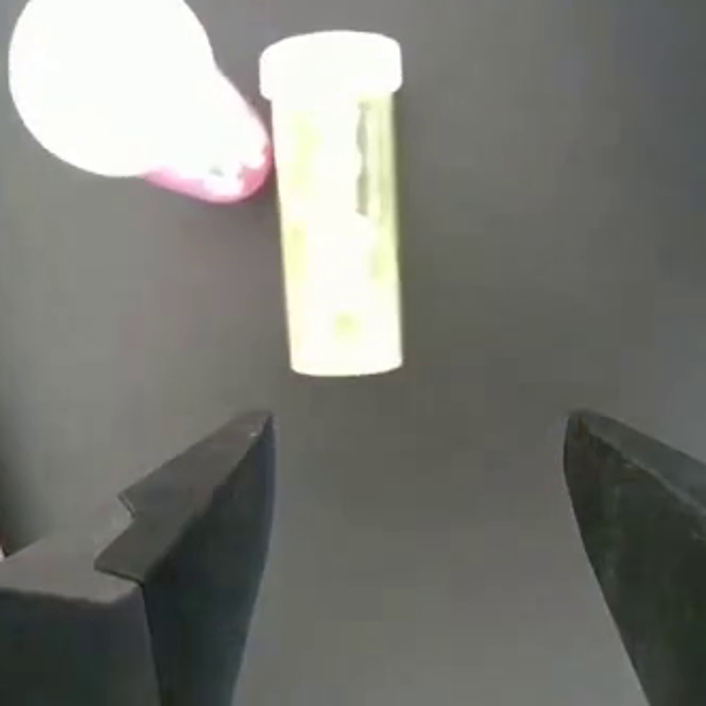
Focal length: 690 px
If the picture were rotated 90 degrees to the right, would the upright pink bottle @ (126,107) sit below or above the yellow-olive bottle @ (339,205)?
Above
For a time-of-flight sensor at the lens, would the yellow-olive bottle @ (339,205) or the upright pink bottle @ (126,107) return its echo earlier? Answer the yellow-olive bottle @ (339,205) or the upright pink bottle @ (126,107).
The upright pink bottle
Pulled directly away from the camera, would the upright pink bottle @ (126,107) lead the way ahead of the yellow-olive bottle @ (339,205)?
No
A hand sweeping in sideways from the right side of the frame would come level with which one first, the upright pink bottle @ (126,107) or the yellow-olive bottle @ (339,205)?
The yellow-olive bottle
